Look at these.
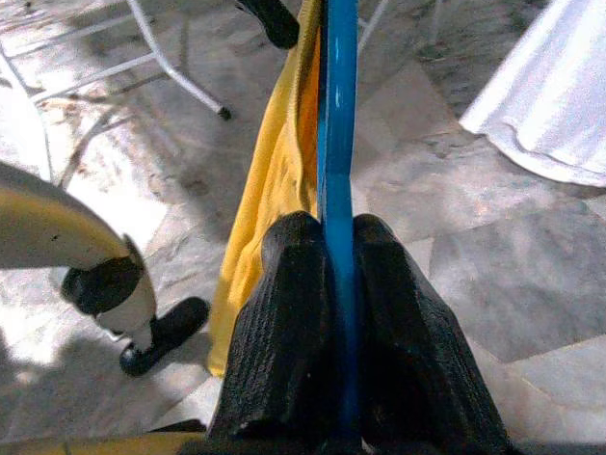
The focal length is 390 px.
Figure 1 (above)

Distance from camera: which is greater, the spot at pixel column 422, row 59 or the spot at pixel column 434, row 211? The spot at pixel column 422, row 59, it's more distant.
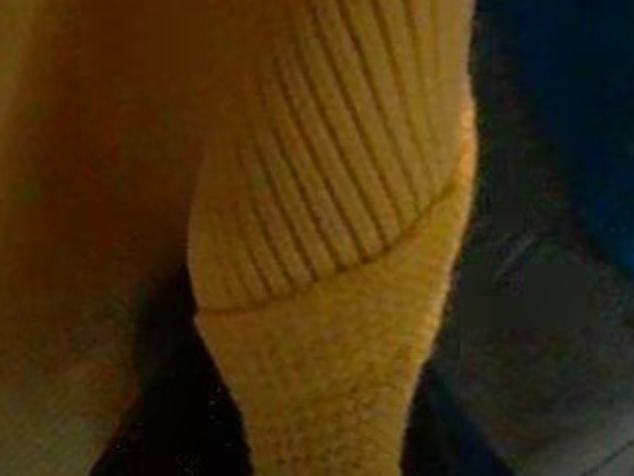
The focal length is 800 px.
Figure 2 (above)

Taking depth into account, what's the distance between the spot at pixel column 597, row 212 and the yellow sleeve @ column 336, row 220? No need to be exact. Around 51cm.
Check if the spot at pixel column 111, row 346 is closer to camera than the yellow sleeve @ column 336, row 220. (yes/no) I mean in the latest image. No.
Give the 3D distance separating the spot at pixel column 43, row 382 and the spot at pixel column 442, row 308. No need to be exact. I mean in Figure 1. Approximately 89cm.
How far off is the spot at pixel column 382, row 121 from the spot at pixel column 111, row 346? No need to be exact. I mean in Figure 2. I get 5cm.
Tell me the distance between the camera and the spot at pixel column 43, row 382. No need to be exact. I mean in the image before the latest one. Approximately 74cm.
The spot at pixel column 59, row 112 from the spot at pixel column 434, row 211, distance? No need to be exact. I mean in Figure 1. Around 105cm, point to point.
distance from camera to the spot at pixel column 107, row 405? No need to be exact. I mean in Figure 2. 9cm from the camera.
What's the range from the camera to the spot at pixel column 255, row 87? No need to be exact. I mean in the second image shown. The depth is 6cm.
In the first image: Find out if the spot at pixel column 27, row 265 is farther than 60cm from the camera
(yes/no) No.
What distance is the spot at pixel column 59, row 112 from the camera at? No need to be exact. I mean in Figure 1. About 108cm.
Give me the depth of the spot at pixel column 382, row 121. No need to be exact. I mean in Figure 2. The camera is 6cm from the spot at pixel column 382, row 121.
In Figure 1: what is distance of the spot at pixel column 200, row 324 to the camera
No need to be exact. The depth is 77cm.
